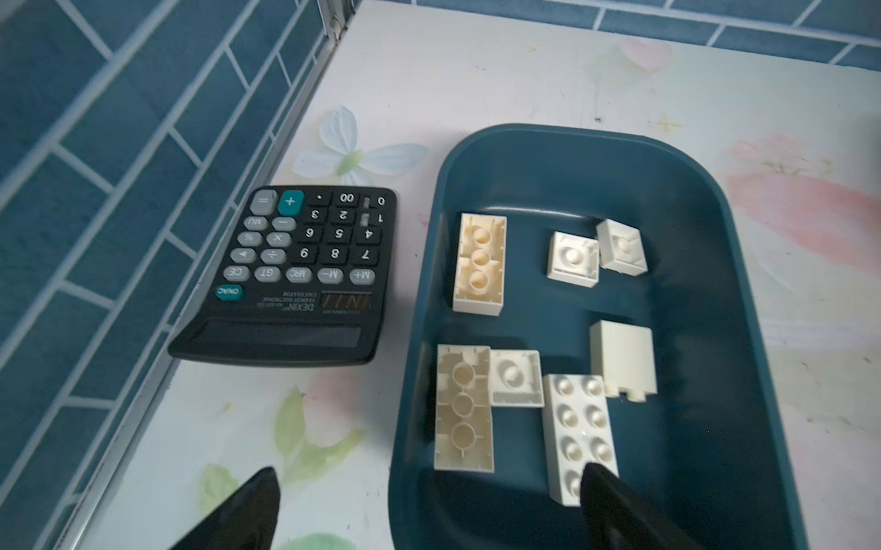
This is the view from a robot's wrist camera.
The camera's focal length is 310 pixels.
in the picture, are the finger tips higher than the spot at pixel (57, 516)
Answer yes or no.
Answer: Yes
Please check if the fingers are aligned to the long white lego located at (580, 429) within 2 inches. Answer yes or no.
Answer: No
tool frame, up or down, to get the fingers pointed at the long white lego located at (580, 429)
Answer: Down
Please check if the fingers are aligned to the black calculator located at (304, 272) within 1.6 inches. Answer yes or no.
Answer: No
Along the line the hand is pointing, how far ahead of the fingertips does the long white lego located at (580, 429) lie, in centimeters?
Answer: 5.9 centimeters
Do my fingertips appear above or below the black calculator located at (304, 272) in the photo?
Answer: Below
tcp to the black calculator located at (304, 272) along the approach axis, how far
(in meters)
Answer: 0.128 meters
